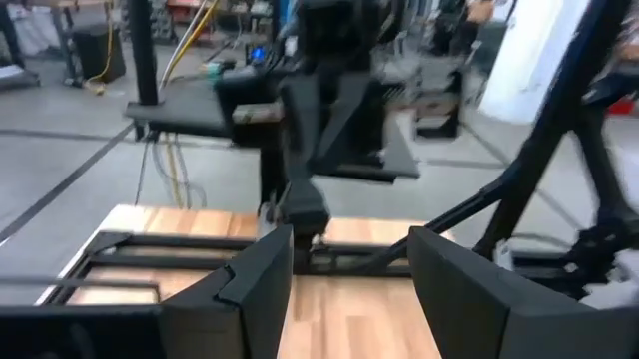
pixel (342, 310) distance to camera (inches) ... 22.3
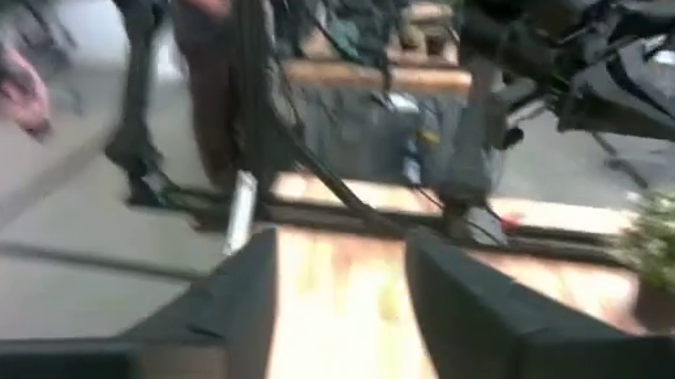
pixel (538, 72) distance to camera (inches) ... 14.0
